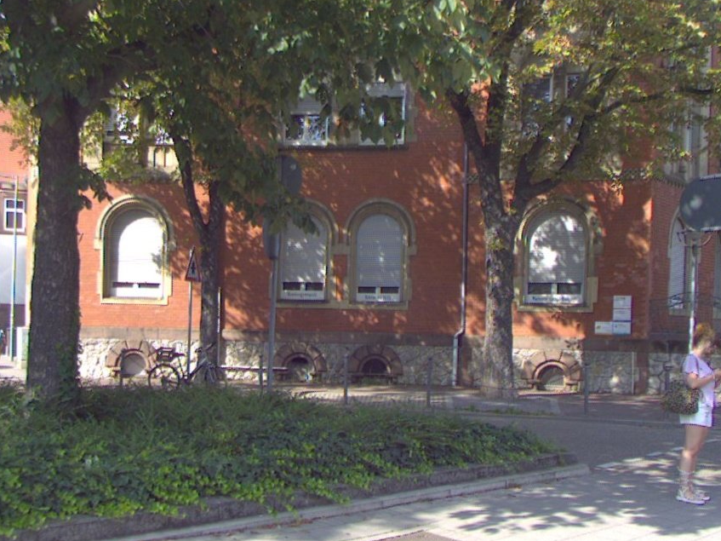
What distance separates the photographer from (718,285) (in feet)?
81.0

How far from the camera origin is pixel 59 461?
18.2 ft

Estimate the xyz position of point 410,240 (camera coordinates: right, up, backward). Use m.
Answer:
(1.25, 0.74, -22.60)

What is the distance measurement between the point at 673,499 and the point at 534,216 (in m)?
14.2

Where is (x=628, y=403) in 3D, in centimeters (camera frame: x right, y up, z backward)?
(542, -264, -1792)

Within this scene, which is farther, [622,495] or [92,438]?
[622,495]

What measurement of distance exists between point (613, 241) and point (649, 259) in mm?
927

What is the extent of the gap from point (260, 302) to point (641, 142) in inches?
388

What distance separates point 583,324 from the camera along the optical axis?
71.1 ft

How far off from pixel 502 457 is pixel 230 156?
13.3ft

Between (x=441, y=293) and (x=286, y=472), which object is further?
(x=441, y=293)

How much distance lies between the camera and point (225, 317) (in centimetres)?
2242

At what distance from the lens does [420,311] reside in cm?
2244

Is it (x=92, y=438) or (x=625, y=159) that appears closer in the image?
(x=92, y=438)

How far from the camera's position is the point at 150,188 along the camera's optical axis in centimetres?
2222

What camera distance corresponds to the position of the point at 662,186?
71.7 feet

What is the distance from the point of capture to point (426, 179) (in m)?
22.6

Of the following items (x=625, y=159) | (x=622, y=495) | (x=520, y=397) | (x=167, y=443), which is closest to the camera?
(x=167, y=443)

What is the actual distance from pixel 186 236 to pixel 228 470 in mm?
13183

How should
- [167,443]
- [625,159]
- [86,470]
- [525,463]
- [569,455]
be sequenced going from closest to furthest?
[86,470]
[167,443]
[525,463]
[569,455]
[625,159]

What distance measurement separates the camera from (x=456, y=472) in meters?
8.23

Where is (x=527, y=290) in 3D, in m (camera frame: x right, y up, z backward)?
(4.14, -0.51, -22.06)

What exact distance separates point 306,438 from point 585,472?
4062 mm
